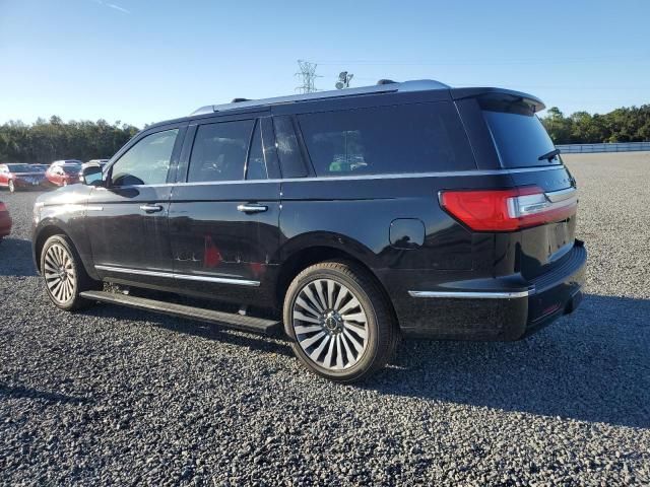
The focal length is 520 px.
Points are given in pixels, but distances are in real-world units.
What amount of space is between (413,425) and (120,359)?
247 centimetres

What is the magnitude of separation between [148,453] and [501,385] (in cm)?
237

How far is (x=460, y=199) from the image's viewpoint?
3156 mm

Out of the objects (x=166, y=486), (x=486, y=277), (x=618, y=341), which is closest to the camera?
(x=166, y=486)

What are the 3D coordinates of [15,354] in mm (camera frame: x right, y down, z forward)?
(-2628, 945, 4391)

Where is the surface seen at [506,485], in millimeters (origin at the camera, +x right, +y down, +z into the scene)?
(889, 1188, 2533)

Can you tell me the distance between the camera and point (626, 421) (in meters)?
3.12

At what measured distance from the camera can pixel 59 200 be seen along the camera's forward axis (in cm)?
565

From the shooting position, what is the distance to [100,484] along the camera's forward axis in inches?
103

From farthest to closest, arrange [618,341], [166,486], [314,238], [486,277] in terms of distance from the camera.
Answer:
[618,341]
[314,238]
[486,277]
[166,486]

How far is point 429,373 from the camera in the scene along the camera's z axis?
389 cm

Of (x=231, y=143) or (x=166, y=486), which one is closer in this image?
(x=166, y=486)

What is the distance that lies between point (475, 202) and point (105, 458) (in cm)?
257

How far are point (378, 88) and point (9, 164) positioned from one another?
29720 millimetres

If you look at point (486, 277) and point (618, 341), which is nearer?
point (486, 277)

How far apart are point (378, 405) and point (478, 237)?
128 cm

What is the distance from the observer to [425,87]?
3498mm

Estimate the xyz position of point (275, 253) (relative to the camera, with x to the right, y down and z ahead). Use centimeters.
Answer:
(-37, 7, 392)

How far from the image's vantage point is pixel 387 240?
339cm

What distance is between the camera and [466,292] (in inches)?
125

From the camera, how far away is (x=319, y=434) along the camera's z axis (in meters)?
3.04

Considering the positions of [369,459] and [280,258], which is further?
[280,258]

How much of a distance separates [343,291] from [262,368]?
0.95m
